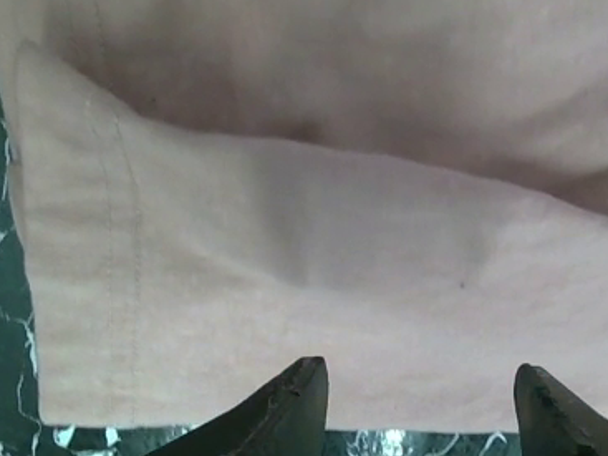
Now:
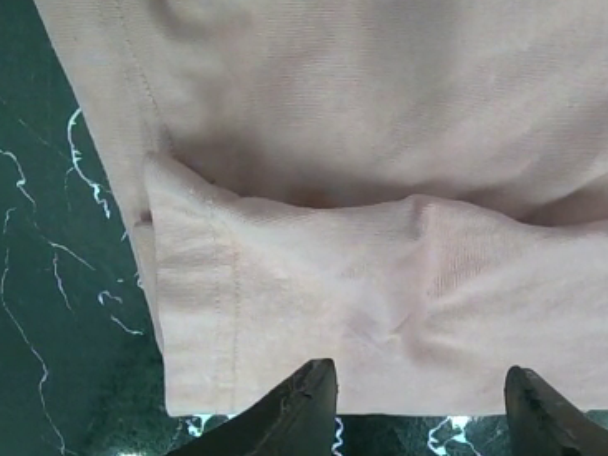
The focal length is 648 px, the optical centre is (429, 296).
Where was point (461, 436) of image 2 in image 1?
out of view
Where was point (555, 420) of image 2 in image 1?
on the gripper
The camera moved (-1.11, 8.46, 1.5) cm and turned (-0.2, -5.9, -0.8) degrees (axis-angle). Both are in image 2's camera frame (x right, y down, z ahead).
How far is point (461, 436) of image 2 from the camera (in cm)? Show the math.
In image 1: out of view, so can't triangulate
Depth ~ 29.6 cm
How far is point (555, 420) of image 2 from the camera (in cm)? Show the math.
In image 1: it moves with the camera, so can't triangulate
Depth ~ 10.8 cm
